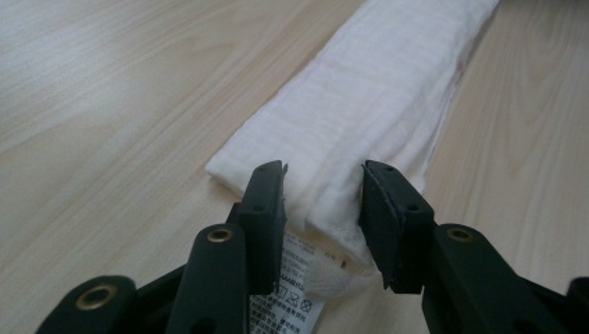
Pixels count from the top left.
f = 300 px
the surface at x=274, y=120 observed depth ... 13.5 cm
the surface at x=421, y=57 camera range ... 17.5 cm
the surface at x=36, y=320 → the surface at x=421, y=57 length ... 20.9 cm
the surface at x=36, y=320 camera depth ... 9.6 cm
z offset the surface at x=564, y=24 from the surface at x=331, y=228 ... 13.7 cm
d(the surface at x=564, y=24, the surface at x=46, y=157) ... 34.9 cm
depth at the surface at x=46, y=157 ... 12.6 cm
